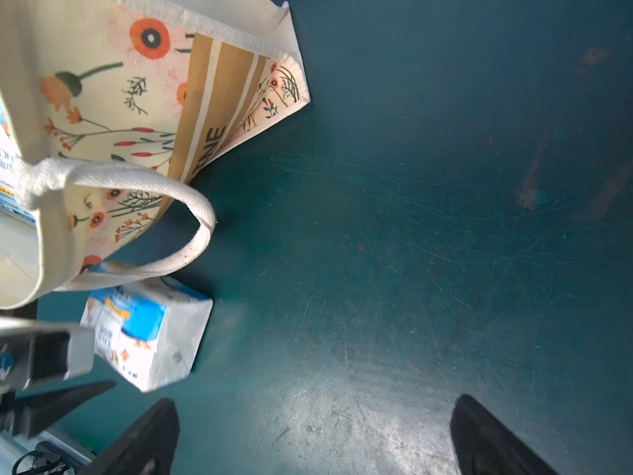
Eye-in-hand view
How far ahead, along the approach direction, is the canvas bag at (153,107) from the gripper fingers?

0.169 m

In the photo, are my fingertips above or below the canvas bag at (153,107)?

Below

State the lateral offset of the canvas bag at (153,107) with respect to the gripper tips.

Left: 0.111 m

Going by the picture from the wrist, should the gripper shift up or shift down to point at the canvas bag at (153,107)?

Up

